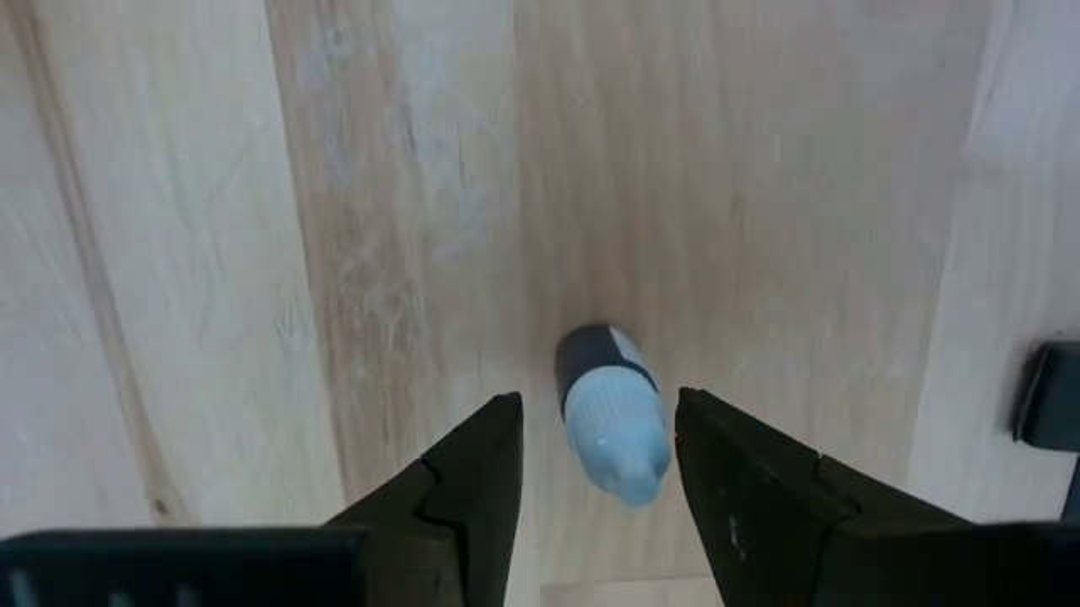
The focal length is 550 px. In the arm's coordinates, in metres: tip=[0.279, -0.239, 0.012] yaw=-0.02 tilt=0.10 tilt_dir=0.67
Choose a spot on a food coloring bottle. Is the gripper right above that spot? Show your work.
Food coloring bottle: pixel (611, 420)
Going straight down, the gripper lands at: (594, 404)
Offset right in the image ≈ 0.000 m
Offset up in the image ≈ 0.006 m, after correcting for the viewing angle (in raw pixels, the point is below the landing spot)
Image right, in the arm's axes = (cos(yaw), sin(yaw)) = (cos(-0.02), sin(-0.02)) = (1.000, -0.020)
Image up, in the arm's axes = (-sin(yaw), cos(yaw)) = (0.020, 1.000)
Move = offset right × image right + offset up × image up = 0.000 × (1.000, -0.020) + 0.006 × (0.020, 1.000) = (0.000, 0.006) m
Target = tip + move = (0.279, -0.239) + (0.000, 0.006) = (0.279, -0.233) m
Distance to move = √(0.000² + 0.006²) = 0.006 m
Lined up (within 0.02 m)? 0.006 < 0.02, so yes
